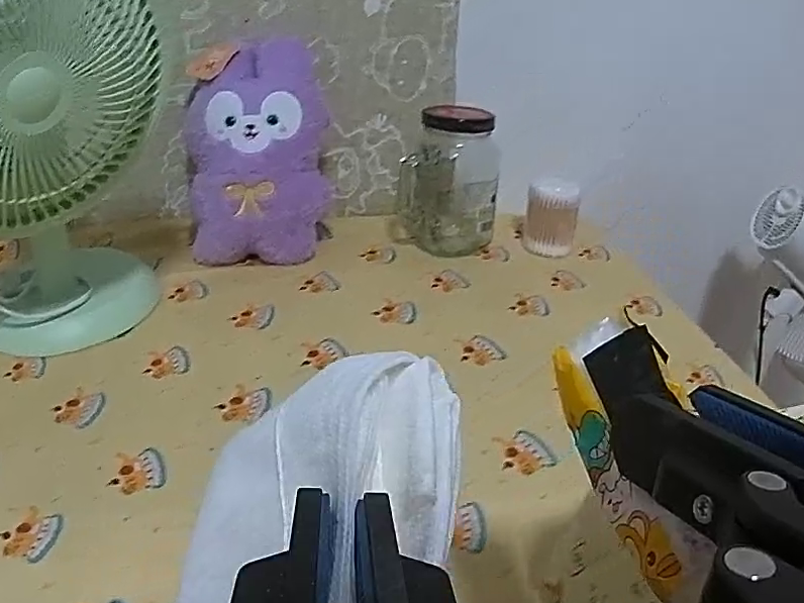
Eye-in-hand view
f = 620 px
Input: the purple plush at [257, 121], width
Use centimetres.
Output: About 12.3 cm.
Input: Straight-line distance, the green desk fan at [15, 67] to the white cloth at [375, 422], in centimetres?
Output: About 32.7 cm.
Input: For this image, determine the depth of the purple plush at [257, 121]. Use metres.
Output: About 0.543 m.
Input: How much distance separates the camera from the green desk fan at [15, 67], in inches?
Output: About 12.2 in.
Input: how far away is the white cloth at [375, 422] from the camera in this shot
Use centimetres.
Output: About 12.8 cm.
